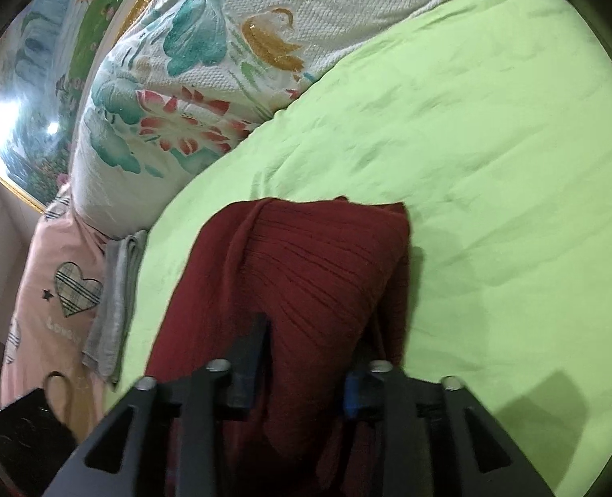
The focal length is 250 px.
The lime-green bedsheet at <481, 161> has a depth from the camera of 111 mm.
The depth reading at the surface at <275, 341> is 100 mm.
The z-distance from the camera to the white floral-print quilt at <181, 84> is 311 mm.
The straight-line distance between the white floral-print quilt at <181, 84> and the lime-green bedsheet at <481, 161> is 431 mm.
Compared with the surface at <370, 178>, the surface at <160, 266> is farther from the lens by 293 mm.
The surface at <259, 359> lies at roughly 85 mm from the camera.
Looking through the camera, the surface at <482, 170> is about 110 mm away.
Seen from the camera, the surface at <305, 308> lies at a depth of 103 mm.
